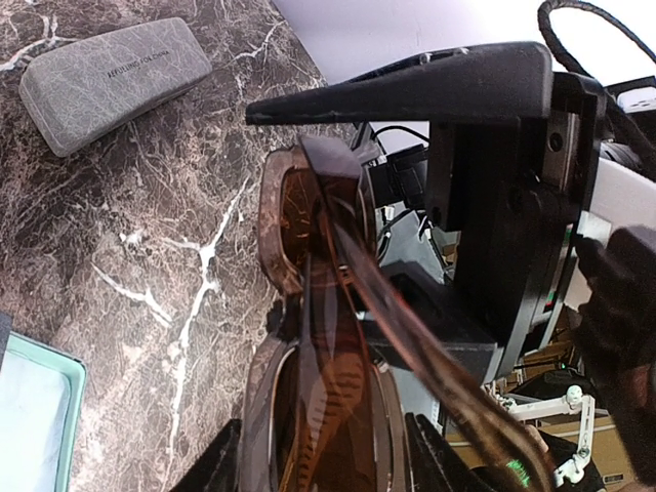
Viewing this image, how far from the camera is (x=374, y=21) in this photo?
19.88 inches

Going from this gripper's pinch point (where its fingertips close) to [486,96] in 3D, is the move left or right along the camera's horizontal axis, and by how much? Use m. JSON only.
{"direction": "right", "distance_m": 0.038}

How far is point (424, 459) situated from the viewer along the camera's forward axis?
65 millimetres

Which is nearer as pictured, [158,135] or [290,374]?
[290,374]

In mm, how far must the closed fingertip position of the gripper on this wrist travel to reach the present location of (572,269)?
102

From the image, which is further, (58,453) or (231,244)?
(231,244)

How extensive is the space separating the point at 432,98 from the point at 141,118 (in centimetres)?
24.9

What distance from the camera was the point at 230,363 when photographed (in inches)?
10.69

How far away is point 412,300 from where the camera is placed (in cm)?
13.5

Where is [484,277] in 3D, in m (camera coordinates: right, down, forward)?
(0.060, 0.011, 0.118)

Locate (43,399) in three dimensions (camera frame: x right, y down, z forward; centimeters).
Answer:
(-15.5, 8.5, 14.3)

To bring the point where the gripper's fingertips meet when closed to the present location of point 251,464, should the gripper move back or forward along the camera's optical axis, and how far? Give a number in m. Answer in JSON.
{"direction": "back", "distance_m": 0.023}

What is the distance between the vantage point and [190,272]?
0.260m

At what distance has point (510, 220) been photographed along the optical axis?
102 mm

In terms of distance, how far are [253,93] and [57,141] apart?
25.2 centimetres

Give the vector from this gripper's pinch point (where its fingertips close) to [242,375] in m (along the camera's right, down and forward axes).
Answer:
(-0.067, 0.054, 0.187)

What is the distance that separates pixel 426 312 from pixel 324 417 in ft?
0.225

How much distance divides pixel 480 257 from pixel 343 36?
1.824 feet

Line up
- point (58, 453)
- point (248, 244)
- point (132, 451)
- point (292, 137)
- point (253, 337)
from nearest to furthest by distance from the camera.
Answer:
point (58, 453)
point (132, 451)
point (253, 337)
point (248, 244)
point (292, 137)

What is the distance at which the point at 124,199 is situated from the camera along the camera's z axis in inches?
8.80

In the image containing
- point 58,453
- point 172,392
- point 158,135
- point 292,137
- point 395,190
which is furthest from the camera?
point 395,190

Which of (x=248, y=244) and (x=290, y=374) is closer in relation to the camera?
(x=290, y=374)

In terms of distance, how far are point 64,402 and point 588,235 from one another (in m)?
0.268

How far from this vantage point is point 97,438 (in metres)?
0.165

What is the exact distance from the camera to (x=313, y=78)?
0.517 meters

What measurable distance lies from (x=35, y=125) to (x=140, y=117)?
0.298 ft

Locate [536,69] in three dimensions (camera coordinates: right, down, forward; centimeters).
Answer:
(5.3, -4.4, 6.7)
